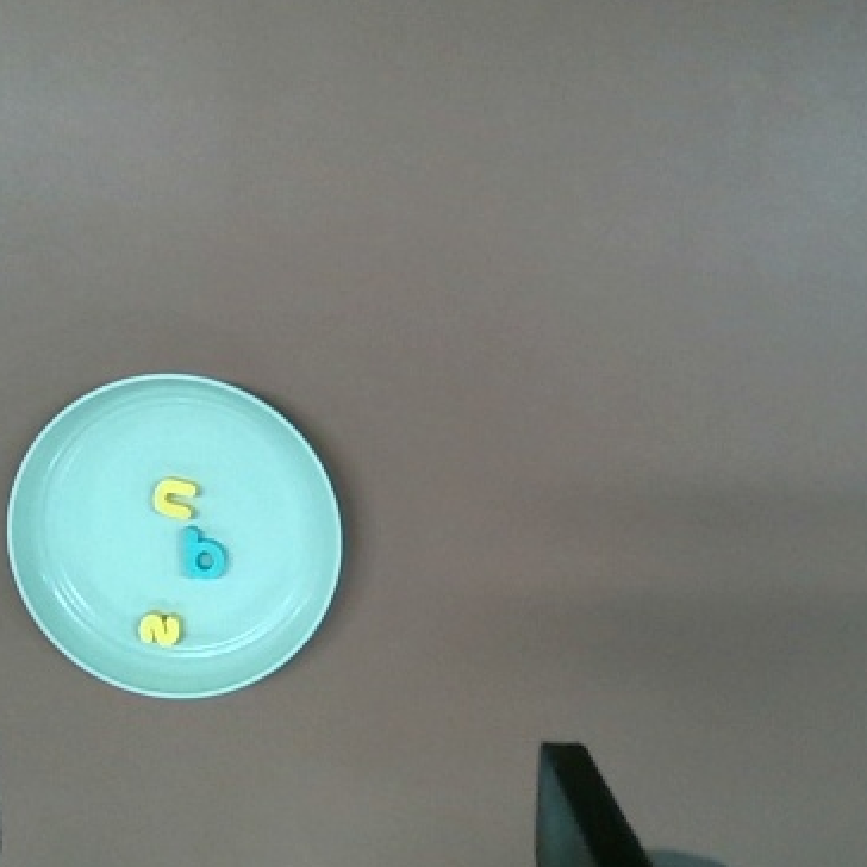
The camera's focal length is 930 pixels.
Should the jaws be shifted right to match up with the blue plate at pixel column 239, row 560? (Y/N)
N
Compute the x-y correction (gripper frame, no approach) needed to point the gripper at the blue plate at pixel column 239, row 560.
The gripper should go 0.045 metres to the left and 0.068 metres down.
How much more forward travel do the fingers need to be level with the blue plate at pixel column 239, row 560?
Still 0.397 metres.
